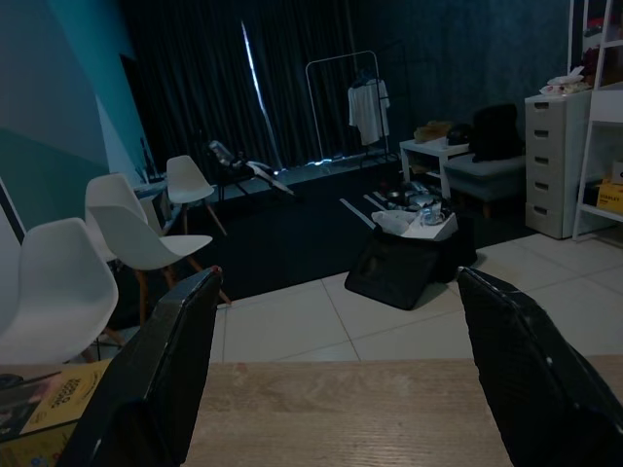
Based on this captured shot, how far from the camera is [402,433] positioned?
1.049 feet

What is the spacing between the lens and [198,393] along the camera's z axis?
0.287 ft

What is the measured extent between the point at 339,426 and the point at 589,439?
307 millimetres

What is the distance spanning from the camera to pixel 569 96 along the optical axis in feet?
4.921

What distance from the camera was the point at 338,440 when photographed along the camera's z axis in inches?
12.80

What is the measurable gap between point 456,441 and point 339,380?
0.407 feet

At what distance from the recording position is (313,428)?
1.123 ft

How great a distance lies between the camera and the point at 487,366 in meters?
0.093

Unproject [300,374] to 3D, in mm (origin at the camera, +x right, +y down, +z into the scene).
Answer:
(-12, 151, 413)

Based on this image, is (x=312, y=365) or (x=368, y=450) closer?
(x=368, y=450)

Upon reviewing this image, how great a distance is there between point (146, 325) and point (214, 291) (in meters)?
0.024

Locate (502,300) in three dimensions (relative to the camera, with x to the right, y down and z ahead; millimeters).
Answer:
(42, 15, 85)

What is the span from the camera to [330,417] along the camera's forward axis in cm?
34.9

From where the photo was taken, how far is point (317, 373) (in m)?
0.409

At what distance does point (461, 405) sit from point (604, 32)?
1.674 metres

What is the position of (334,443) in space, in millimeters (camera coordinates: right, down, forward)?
(19, 177, 324)

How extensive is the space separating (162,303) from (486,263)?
177.4 cm

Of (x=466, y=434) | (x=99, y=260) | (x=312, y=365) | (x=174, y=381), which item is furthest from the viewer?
(x=99, y=260)

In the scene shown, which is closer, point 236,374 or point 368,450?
point 368,450

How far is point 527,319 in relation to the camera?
0.257 feet

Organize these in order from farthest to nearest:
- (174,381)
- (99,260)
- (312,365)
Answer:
(99,260), (312,365), (174,381)

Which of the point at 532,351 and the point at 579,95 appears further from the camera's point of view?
the point at 579,95
